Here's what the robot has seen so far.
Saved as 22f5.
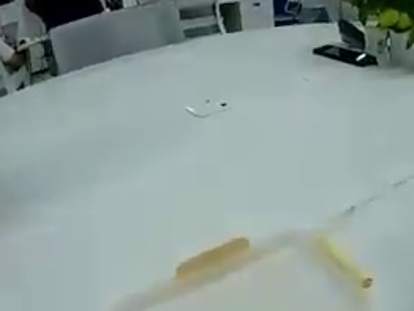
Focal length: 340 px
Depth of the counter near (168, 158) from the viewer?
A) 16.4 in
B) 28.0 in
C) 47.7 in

A) 16.4 in

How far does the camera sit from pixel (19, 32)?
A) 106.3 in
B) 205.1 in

A) 106.3 in

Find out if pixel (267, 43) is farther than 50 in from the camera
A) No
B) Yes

A) No

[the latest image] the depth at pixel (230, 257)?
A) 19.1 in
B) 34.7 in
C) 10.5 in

C) 10.5 in

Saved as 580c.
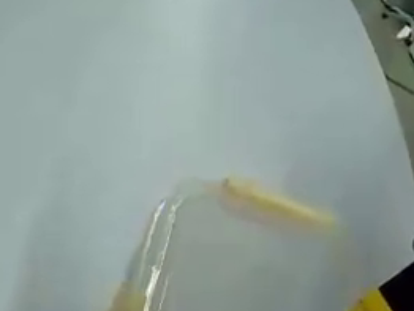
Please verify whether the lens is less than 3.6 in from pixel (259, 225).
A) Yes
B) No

B) No

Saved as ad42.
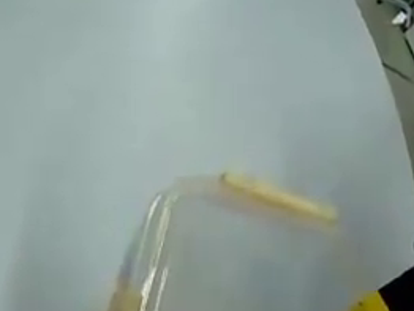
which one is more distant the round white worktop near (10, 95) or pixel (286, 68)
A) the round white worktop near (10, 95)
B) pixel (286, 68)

B) pixel (286, 68)

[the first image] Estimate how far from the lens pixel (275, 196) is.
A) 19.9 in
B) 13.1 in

B) 13.1 in

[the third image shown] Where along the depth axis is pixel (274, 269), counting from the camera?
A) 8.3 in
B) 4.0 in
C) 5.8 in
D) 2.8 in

A) 8.3 in

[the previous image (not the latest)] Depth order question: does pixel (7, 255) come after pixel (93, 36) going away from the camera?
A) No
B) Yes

A) No

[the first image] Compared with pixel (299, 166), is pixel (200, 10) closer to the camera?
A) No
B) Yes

A) No

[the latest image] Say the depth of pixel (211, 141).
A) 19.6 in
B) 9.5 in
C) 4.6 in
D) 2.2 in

B) 9.5 in

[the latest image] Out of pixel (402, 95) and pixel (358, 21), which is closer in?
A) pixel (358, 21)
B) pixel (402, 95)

A) pixel (358, 21)

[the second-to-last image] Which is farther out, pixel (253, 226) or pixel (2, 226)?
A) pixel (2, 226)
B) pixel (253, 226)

B) pixel (253, 226)

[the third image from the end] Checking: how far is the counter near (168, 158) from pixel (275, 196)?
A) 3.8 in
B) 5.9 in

B) 5.9 in

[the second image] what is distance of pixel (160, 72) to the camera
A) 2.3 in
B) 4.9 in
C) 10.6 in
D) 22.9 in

C) 10.6 in

